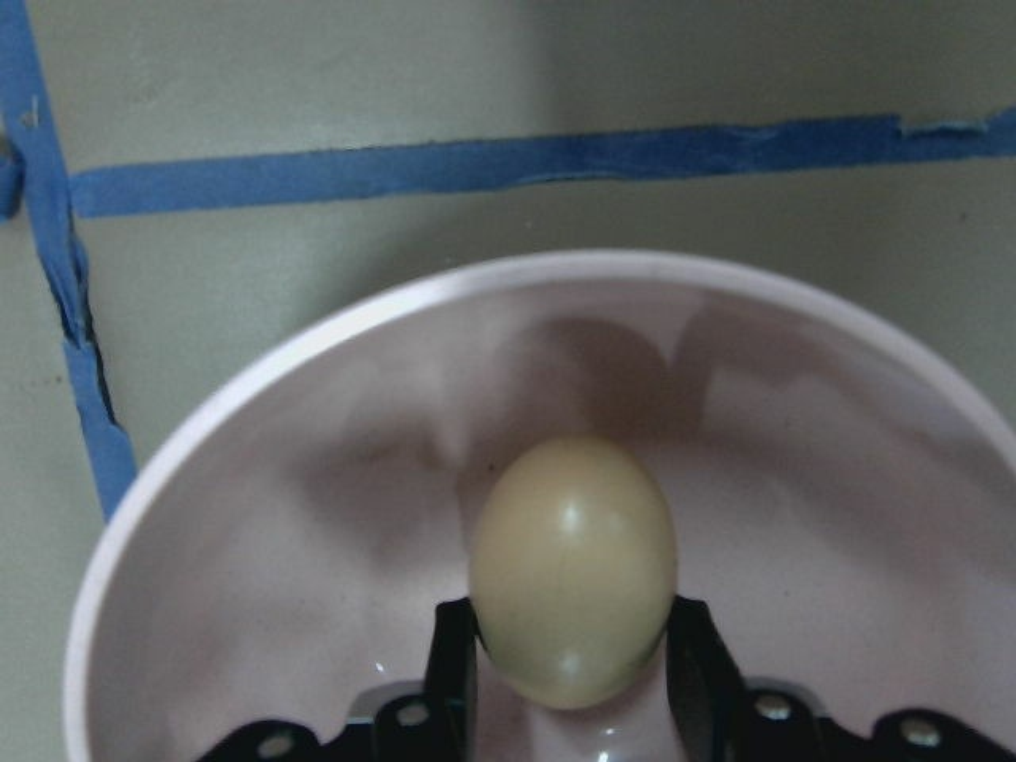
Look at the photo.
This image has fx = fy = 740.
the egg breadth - 3.7 centimetres.
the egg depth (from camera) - 12.7 centimetres.
